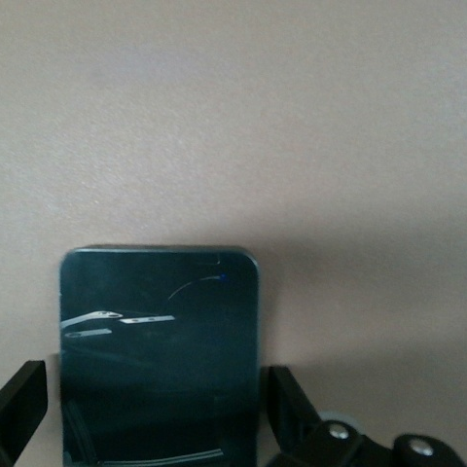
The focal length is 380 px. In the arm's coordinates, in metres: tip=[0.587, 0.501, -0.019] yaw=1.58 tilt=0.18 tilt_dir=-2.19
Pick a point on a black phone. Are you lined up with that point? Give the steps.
Black phone: at (160, 321)
Going straight down, the gripper lands at: (160, 372)
Error right in the picture ≈ 0.007 m
Error up in the picture ≈ 0.030 m
Picture right, in the arm's axes = (cos(yaw), sin(yaw)) = (cos(1.58), sin(1.58)) = (-0.009, 1.000)
Picture up, in the arm's axes = (-sin(yaw), cos(yaw)) = (-1.000, -0.009)
Move = error right × picture right + error up × picture up = 0.007 × (-0.009, 1.000) + 0.030 × (-1.000, -0.009) = (-0.030, 0.007) m
Goal = tip + move = (0.587, 0.501) + (-0.030, 0.007) = (0.557, 0.508) m
Distance to move = √((-0.030)² + 0.007²) = 0.031 m
Lined up (within 0.02 m)? 0.031 ≥ 0.02, so no
